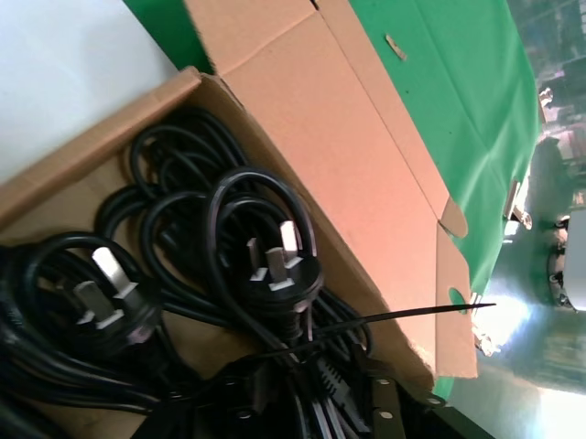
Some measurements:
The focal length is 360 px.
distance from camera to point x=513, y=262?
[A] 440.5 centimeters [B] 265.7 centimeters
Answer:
B
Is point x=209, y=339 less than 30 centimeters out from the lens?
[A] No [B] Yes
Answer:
B
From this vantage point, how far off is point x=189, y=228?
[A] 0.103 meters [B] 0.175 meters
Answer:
B
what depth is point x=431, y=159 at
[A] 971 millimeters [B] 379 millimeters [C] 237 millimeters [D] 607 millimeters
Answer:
B
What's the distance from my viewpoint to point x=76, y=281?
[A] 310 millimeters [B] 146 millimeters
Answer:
B
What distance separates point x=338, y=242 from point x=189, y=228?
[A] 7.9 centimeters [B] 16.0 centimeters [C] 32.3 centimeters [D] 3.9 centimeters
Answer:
A
